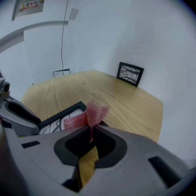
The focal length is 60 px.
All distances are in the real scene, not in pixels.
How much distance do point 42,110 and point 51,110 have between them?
3.9cm

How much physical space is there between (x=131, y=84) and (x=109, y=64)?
0.708ft

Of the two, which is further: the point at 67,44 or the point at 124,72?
the point at 67,44

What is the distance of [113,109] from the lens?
17.1 centimetres

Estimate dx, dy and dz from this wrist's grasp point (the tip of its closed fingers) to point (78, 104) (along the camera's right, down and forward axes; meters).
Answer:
(-0.035, -0.031, 0.051)

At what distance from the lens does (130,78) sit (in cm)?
31.0

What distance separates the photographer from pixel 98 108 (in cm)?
10.3

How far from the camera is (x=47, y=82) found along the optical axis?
0.288 meters

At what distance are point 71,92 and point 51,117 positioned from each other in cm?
12.6

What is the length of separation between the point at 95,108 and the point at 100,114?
0.015 meters

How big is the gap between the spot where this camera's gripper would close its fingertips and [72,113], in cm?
5.6

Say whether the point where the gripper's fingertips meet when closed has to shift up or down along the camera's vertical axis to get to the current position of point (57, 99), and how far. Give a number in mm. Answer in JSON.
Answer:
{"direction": "up", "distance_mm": 44}

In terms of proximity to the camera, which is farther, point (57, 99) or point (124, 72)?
point (124, 72)

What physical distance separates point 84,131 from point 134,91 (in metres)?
0.290

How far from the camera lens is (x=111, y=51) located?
13.08 inches

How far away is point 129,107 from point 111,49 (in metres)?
0.392

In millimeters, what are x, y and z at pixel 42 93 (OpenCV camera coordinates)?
(-256, -22, 201)

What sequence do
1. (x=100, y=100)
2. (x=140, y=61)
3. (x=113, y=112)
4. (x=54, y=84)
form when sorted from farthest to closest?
(x=54, y=84) > (x=140, y=61) > (x=100, y=100) > (x=113, y=112)

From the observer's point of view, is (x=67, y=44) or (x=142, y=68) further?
(x=67, y=44)

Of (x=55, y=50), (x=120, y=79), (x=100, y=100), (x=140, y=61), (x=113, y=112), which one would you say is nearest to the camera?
(x=113, y=112)

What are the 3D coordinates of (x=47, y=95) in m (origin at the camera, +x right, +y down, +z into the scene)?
(-0.220, -0.012, 0.194)

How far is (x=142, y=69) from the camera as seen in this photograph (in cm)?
24.1

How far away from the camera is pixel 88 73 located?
0.427 meters

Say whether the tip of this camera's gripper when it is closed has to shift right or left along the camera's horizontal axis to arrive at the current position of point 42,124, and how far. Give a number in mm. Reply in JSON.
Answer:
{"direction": "left", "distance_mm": 112}

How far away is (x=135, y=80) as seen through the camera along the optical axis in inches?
11.52

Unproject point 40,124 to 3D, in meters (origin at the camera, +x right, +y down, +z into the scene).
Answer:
(-0.139, 0.067, 0.094)

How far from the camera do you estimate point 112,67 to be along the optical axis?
0.384 meters
